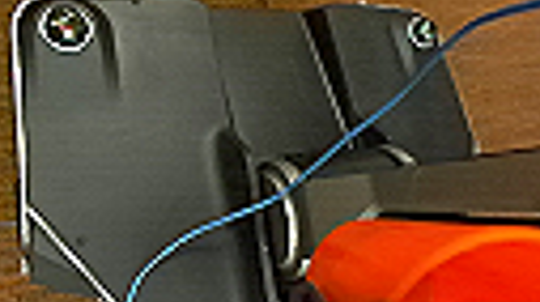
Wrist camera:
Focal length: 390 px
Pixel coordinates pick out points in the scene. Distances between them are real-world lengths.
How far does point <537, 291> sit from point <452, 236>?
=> approx. 2.7 inches
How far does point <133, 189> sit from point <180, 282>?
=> approx. 4.3 inches
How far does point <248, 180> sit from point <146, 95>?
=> approx. 6.2 inches
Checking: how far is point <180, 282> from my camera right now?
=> approx. 15.7 inches
